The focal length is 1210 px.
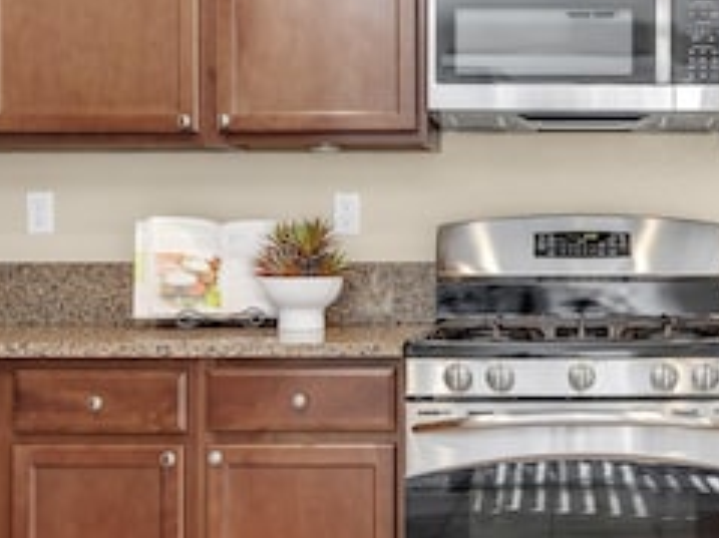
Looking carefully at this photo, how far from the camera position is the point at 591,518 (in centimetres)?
262

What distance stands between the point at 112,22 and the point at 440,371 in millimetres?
1195

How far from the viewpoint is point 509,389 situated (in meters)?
2.65

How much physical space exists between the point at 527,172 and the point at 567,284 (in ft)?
1.09

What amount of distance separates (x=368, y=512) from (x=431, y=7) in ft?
3.92

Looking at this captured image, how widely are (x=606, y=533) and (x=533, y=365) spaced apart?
1.31 ft

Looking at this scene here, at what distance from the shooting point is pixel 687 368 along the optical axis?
2.60 meters

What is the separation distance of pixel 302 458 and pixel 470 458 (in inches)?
15.1

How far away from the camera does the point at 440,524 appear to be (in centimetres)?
268

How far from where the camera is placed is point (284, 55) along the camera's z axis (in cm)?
301

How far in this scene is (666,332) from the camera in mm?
2801

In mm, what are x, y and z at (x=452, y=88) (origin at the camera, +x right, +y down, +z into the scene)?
(226, -436, 2914)

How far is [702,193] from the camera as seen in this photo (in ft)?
10.4

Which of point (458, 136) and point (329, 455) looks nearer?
point (329, 455)

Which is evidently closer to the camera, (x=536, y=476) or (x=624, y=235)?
(x=536, y=476)

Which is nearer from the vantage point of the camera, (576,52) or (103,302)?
(576,52)

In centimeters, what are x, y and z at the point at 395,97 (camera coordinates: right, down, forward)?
(9, -42, 297)

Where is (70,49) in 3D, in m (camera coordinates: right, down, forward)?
(-0.68, -0.54, 3.11)

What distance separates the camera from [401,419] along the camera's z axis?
2.74 meters

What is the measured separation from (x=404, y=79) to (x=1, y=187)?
1.22 metres

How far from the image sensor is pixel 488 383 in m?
2.66
